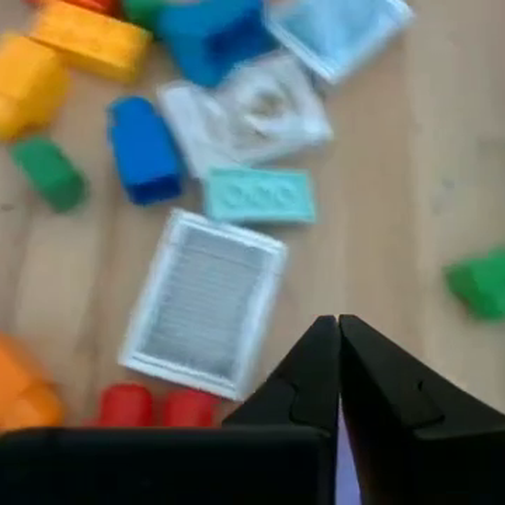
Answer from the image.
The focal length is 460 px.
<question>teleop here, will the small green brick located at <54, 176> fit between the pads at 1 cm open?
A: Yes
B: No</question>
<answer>B: No</answer>
